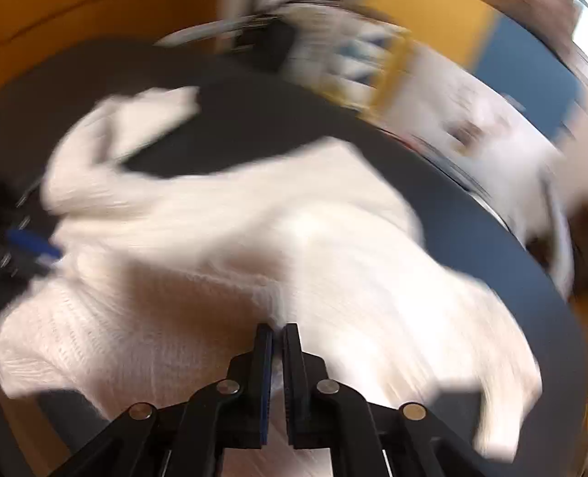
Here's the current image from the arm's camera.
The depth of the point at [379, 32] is 0.614 metres.
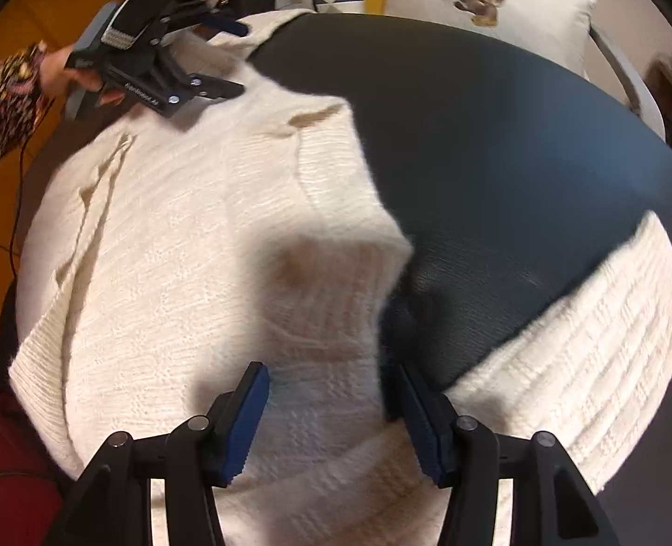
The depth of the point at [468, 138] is 0.138 metres.
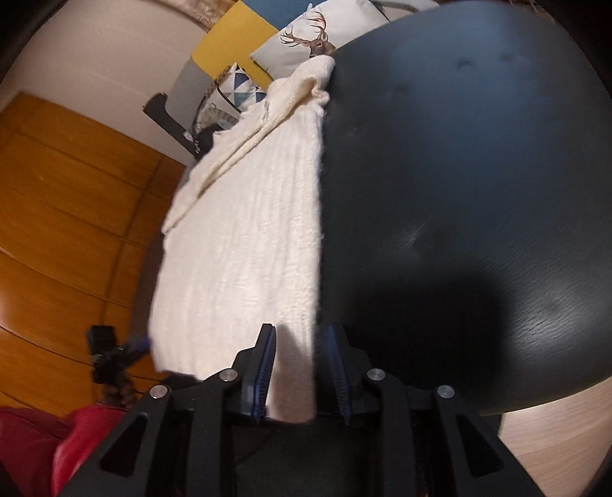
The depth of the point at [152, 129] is 1.237 metres.
